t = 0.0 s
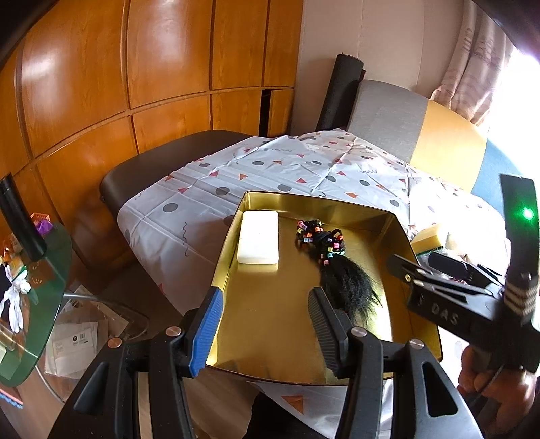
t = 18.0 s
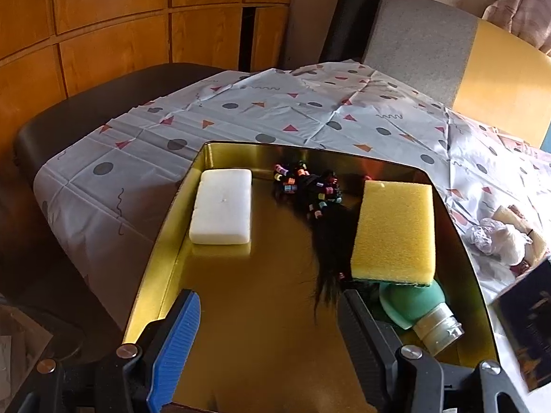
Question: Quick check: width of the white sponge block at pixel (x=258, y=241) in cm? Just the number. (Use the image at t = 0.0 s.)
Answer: 5.7

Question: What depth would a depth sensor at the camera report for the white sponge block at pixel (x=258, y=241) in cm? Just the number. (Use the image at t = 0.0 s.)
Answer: 29.9

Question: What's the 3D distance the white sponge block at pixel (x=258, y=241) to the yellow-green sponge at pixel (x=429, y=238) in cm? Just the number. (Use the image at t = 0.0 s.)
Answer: 29.6

